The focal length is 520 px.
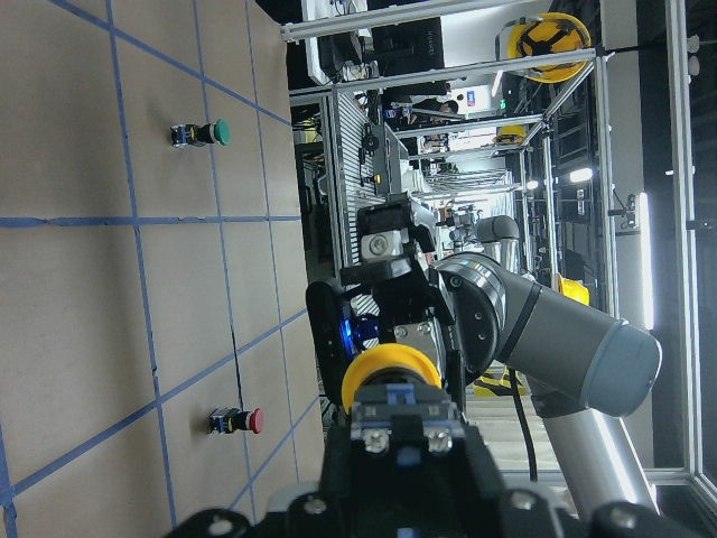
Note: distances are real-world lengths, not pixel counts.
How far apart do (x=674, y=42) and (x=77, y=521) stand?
1.59 metres

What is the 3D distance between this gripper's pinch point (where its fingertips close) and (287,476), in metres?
1.06

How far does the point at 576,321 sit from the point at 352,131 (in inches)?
73.04

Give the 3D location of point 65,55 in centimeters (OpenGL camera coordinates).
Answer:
(-32.2, 23.5, -56.4)

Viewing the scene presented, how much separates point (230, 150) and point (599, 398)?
774 millimetres

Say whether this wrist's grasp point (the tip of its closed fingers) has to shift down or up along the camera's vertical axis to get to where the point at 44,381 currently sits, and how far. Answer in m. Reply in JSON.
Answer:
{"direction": "down", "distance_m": 0.051}

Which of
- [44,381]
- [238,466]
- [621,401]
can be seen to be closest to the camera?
[621,401]

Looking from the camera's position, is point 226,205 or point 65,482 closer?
point 65,482

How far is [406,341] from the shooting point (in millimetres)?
260

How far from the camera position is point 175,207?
764 mm

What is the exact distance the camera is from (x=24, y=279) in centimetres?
49.2

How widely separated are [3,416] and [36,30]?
380mm

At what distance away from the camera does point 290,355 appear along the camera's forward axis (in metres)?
1.21

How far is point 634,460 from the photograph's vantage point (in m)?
0.50

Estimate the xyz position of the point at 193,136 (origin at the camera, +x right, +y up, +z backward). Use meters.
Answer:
(-0.249, 0.200, -0.769)

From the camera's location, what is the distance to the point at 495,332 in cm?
29.9

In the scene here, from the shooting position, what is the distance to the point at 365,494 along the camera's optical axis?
0.13 m

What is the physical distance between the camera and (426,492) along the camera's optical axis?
0.13 metres

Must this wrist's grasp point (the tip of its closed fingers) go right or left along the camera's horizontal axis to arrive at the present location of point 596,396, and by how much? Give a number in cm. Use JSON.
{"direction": "right", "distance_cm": 16.9}

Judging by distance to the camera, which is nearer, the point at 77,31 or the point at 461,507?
the point at 461,507

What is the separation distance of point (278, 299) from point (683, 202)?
42.62 inches

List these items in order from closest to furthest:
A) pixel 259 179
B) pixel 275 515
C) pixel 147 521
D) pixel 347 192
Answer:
1. pixel 275 515
2. pixel 147 521
3. pixel 259 179
4. pixel 347 192

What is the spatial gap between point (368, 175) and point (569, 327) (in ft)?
6.80

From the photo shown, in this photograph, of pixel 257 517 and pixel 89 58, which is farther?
pixel 257 517

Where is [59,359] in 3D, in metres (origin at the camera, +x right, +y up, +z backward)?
(-0.307, -0.090, -0.528)

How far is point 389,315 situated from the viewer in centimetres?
27.0

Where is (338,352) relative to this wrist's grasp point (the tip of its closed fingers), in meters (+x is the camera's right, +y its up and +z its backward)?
(-0.027, 0.005, -0.177)
